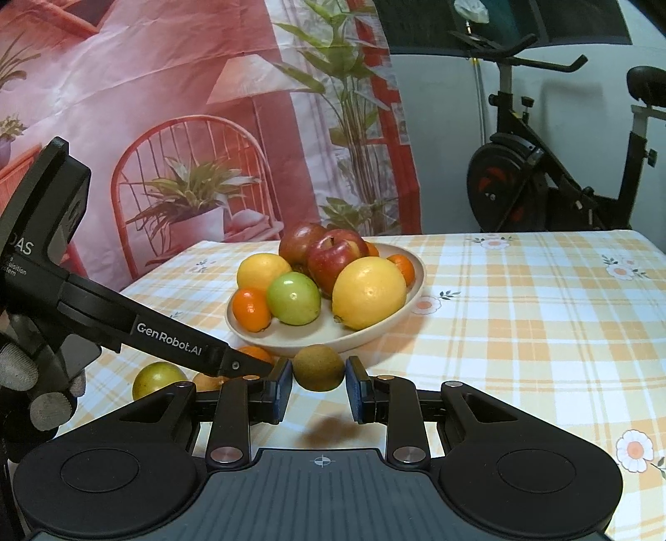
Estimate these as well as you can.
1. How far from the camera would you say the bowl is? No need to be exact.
roughly 11 inches
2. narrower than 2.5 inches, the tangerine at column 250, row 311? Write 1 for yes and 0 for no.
1
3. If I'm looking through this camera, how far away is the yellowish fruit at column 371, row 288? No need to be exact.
roughly 9 inches
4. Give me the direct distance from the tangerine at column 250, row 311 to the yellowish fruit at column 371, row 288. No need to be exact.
roughly 4 inches
